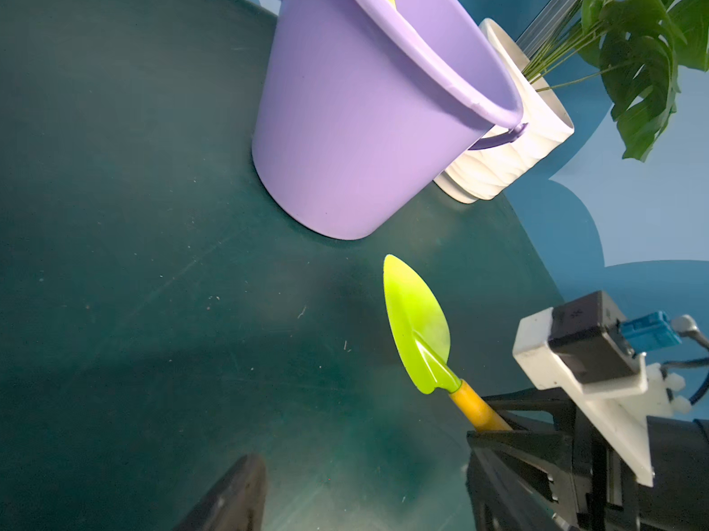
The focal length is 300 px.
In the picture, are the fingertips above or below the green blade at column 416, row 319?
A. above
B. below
B
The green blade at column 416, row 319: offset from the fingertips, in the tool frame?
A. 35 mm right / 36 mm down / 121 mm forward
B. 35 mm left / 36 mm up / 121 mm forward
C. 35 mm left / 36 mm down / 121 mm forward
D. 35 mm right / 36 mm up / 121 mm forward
A
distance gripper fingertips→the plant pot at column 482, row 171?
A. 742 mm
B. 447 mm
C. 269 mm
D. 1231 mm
B
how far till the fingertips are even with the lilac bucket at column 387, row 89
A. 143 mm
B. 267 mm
A
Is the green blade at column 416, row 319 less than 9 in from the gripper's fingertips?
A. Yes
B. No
A
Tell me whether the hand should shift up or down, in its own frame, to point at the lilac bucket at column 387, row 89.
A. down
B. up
B
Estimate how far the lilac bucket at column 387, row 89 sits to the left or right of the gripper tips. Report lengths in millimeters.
11 mm right
